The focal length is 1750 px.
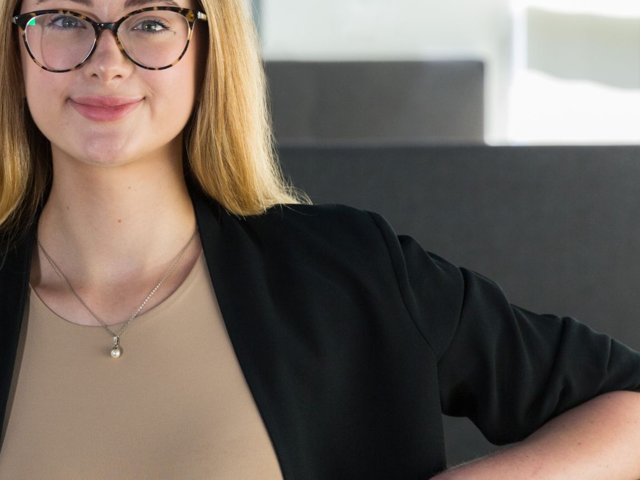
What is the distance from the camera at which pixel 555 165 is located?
3.12 m

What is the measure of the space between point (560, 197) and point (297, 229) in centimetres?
173

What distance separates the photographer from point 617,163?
3.12 metres

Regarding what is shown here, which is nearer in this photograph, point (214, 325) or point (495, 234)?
point (214, 325)

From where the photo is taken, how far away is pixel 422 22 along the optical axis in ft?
20.7

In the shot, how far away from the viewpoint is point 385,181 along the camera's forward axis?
3100 millimetres

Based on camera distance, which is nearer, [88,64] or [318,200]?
[88,64]

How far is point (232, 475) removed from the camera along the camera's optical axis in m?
1.33

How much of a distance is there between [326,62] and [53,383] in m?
3.89

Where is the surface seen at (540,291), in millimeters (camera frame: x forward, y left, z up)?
(3122, -382, -92)

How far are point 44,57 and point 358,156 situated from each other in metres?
1.78

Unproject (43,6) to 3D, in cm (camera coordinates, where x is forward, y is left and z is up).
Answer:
(137, 22, 18)

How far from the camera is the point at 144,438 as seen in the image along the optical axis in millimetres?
1322

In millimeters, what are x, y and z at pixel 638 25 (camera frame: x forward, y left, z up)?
(5029, -873, 593)

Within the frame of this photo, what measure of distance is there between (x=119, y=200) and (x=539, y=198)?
178 centimetres

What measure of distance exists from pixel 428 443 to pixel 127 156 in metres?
0.33

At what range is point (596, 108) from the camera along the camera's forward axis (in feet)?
17.6

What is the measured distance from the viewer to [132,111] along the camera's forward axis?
4.46 feet

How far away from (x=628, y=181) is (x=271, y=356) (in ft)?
6.12

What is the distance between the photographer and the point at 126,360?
1.35 metres
